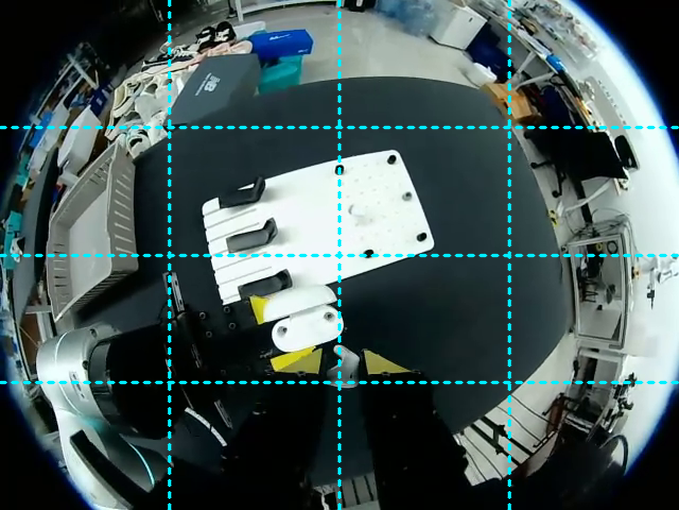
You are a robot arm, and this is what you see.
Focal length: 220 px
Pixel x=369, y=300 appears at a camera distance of 291 mm.
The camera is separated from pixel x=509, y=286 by 325 mm.
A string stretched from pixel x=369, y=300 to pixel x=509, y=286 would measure 269 mm.
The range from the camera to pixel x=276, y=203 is 276 mm.
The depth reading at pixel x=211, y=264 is 268 mm.
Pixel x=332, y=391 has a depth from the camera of 278 mm.
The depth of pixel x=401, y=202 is 297 mm.
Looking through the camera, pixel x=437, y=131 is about 325 mm away.
